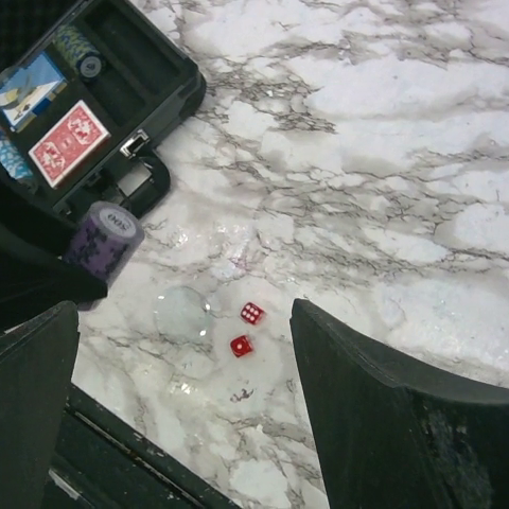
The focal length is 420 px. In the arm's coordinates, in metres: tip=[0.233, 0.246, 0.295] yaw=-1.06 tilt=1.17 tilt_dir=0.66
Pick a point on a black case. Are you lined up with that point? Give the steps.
Black case: pixel (148, 87)
Going straight down, the gripper lands at: (291, 351)
Gap right in the picture ≈ -0.139 m
Gap up in the picture ≈ 0.306 m
Picture right, in the arm's axes = (cos(yaw), sin(yaw)) = (cos(-1.06), sin(-1.06)) = (0.489, -0.872)
Picture up, in the arm's axes = (-sin(yaw), cos(yaw)) = (0.872, 0.489)
Move = gap right · picture right + gap up · picture up = -0.139 · (0.489, -0.872) + 0.306 · (0.872, 0.489) = (0.199, 0.271) m
Goal = tip + move = (0.233, 0.246) + (0.199, 0.271) = (0.432, 0.517) m
Length of the move = √(0.199² + 0.271²) = 0.336 m
Lined up (within 0.02 m)? 0.336 ≥ 0.02, so no
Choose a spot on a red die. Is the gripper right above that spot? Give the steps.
Red die: pixel (252, 313)
Going straight down, the gripper lands at: (291, 351)
Gap right in the picture ≈ -0.033 m
Gap up in the picture ≈ 0.038 m
Picture right, in the arm's axes = (cos(yaw), sin(yaw)) = (cos(-1.06), sin(-1.06)) = (0.489, -0.872)
Picture up, in the arm's axes = (-sin(yaw), cos(yaw)) = (0.872, 0.489)
Move = gap right · picture right + gap up · picture up = -0.033 · (0.489, -0.872) + 0.038 · (0.872, 0.489) = (0.017, 0.047) m
Goal = tip + move = (0.233, 0.246) + (0.017, 0.047) = (0.250, 0.293) m
Length of the move = √(0.017² + 0.047²) = 0.050 m
Lined up (within 0.02 m)? 0.050 ≥ 0.02, so no
